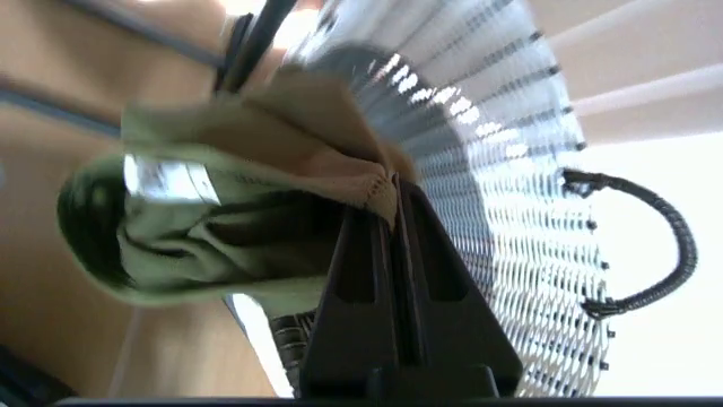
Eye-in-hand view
The spot at [140, 348] lies at roughly fifty-four centimetres from the camera.
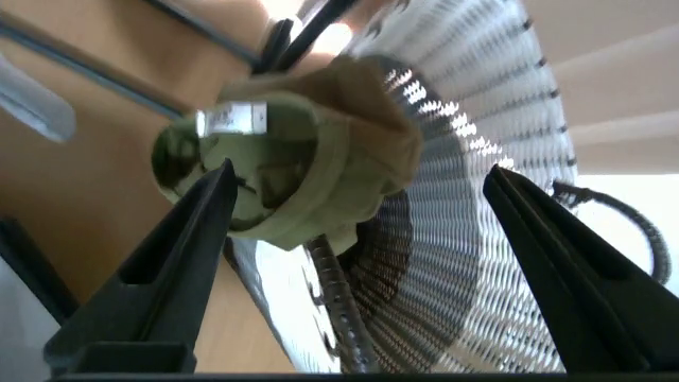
The spot at [146, 197] lies at roughly fifty-five centimetres from the camera.
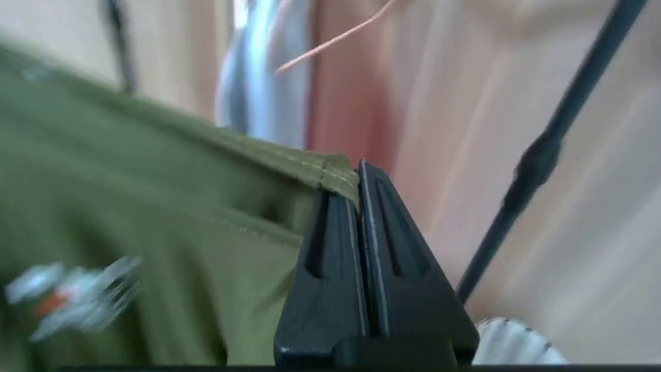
The spot at [602, 144] lies at roughly fifty-four centimetres from the camera.
